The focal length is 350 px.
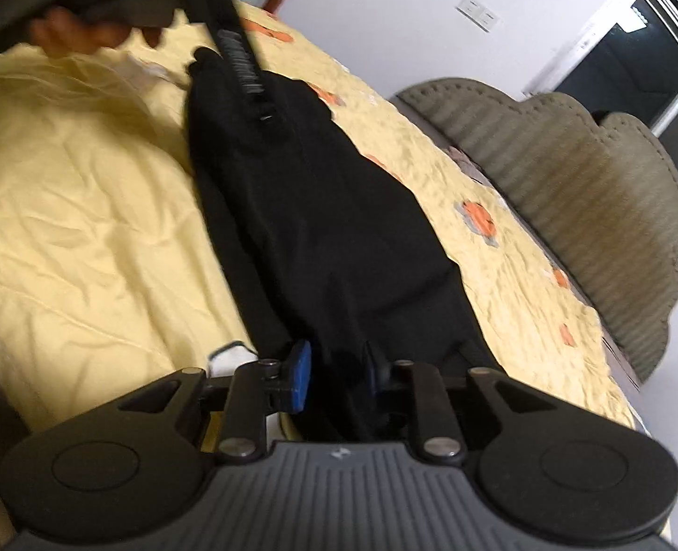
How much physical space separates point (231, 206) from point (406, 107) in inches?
54.32

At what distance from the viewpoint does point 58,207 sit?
12.7 centimetres

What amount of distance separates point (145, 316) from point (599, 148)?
1617 millimetres

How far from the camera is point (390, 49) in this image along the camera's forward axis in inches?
49.49

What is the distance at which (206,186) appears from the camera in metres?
0.194

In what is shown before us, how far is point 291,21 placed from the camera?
1.313 meters

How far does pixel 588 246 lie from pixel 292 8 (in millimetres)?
1772

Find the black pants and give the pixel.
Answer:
[332,208]

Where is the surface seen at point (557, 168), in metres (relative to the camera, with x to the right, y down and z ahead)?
(0.918, -0.445, 1.211)

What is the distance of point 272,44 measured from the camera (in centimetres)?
57.1

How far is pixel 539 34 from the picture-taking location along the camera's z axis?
3.341 feet

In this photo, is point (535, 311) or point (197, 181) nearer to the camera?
point (197, 181)

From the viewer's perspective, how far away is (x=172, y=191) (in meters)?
0.175

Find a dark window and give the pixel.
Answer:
(633, 81)

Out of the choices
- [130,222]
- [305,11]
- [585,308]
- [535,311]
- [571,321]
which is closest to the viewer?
[130,222]

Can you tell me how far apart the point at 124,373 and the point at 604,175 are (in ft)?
5.457

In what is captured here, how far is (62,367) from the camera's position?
0.318 feet

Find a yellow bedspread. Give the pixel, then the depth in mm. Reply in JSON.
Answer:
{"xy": [94, 198], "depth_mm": 145}

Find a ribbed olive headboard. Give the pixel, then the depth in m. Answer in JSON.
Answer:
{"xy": [586, 189], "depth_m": 1.198}

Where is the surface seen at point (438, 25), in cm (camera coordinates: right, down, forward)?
(41.3, -103.8, 114.1)

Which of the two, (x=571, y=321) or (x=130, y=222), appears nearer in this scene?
(x=130, y=222)
